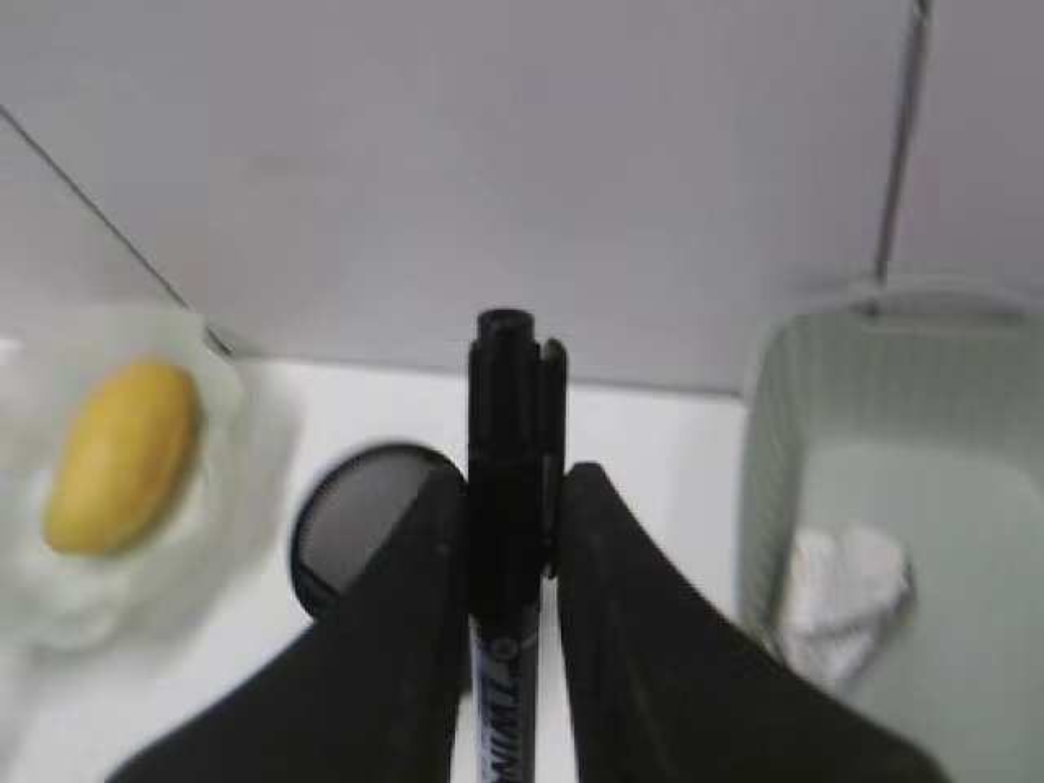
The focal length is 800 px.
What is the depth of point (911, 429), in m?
0.397
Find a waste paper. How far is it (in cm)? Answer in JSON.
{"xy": [845, 597], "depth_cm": 35.6}
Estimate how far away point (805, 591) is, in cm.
36.1
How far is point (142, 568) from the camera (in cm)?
47.8
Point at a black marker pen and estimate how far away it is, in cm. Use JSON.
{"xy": [506, 490], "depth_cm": 10.6}
